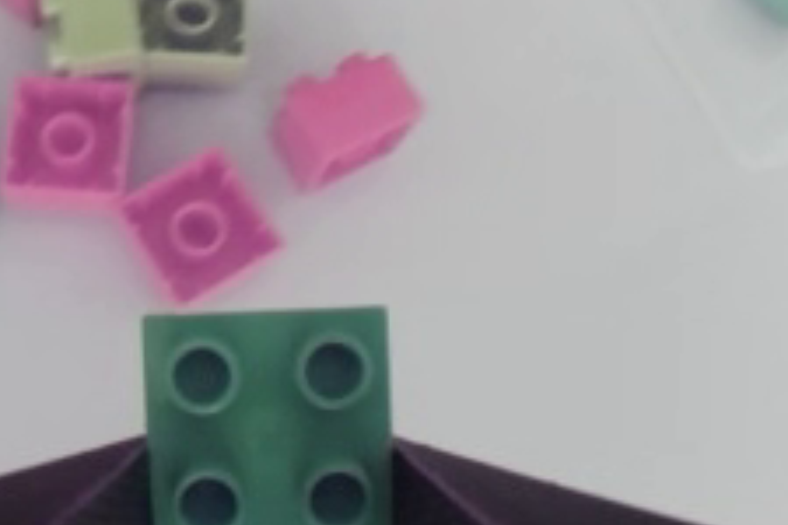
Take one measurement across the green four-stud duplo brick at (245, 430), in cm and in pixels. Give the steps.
True span ~ 3.0 cm
Edge pixels: (147, 435), (392, 424)
Apparent span = sqrt((392 - 147)**2 + (435 - 424)**2) = 245 px
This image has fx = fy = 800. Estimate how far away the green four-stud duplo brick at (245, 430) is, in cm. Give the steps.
Distance from the camera = focal length * true span / apparent span = 800 * 3.0 / 245 = 9.8 cm
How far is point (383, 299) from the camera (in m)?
0.220
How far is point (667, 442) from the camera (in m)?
0.222
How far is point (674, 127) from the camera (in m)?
0.250
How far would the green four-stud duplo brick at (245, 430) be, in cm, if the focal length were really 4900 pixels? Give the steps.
Distance from the camera = focal length * true span / apparent span = 4900 * 3.0 / 245 = 60.0 cm
